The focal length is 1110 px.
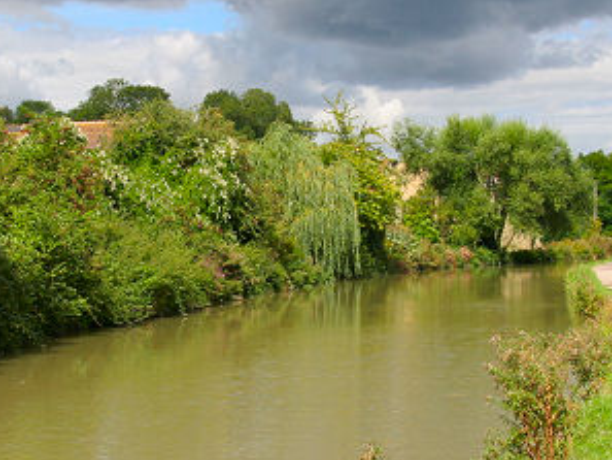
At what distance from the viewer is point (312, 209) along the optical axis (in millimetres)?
46252

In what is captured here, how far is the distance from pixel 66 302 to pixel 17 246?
218 cm

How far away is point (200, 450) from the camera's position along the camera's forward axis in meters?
13.2

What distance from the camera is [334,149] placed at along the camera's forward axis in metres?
59.3

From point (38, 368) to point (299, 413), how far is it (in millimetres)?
8000

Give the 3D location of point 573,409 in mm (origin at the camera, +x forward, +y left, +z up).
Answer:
(9877, -2370, -1590)

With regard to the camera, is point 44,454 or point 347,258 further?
point 347,258

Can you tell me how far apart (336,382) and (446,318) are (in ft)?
43.7

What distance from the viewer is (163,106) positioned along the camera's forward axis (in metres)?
41.1

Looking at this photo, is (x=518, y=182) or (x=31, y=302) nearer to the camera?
(x=31, y=302)

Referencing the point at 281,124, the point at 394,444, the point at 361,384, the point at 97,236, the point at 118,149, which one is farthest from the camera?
the point at 281,124

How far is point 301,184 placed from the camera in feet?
151

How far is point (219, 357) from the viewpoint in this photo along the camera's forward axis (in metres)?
22.7

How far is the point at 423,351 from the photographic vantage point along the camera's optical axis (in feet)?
74.5

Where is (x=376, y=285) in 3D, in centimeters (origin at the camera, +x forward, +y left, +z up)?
(5027, -316, -252)

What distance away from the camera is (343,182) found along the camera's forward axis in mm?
47204

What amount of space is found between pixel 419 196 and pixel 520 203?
21.4 feet

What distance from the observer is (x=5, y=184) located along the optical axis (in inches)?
1090

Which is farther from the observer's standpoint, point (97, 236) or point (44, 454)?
point (97, 236)

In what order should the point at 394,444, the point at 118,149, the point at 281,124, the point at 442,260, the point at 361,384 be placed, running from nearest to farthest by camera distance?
the point at 394,444 → the point at 361,384 → the point at 118,149 → the point at 281,124 → the point at 442,260

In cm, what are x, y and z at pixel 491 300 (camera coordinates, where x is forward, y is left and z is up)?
(3880, -645, -245)

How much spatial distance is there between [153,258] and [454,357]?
12699 millimetres

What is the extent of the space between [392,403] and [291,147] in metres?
32.0
